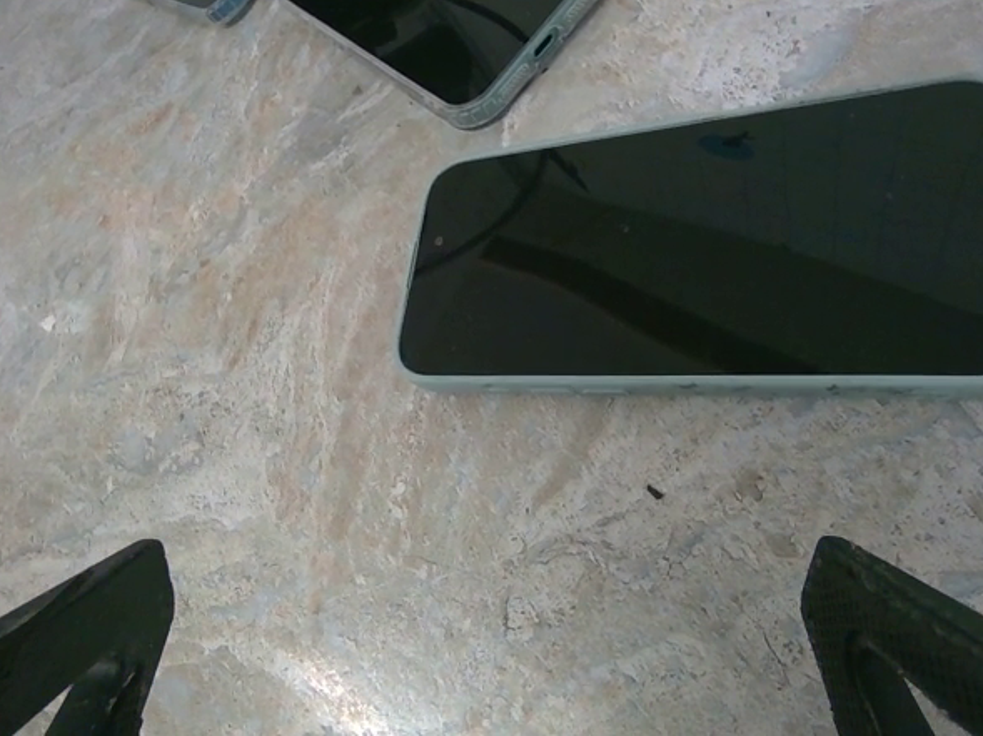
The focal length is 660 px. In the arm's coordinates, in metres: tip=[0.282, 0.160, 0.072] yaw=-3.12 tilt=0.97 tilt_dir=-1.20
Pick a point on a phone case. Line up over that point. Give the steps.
Phone case: pixel (526, 67)
Going straight down, the gripper lands at: (618, 596)
Offset right in the picture ~ -0.012 m
Offset up in the picture ~ 0.159 m
Picture right, in the arm's axes = (cos(yaw), sin(yaw)) = (cos(-3.12), sin(-3.12)) = (-1.000, -0.022)
Picture up, in the arm's axes = (-sin(yaw), cos(yaw)) = (0.022, -1.000)
Move = offset right * picture right + offset up * picture up = -0.012 * (-1.000, -0.022) + 0.159 * (0.022, -1.000) = (0.015, -0.159) m
Target = tip + move = (0.282, 0.160) + (0.015, -0.159) = (0.297, 0.001) m
Distance to move = sqrt(0.015**2 + (-0.159)**2) = 0.160 m
Already lined up (within 0.02 m)? 0.160 >= 0.02, so no
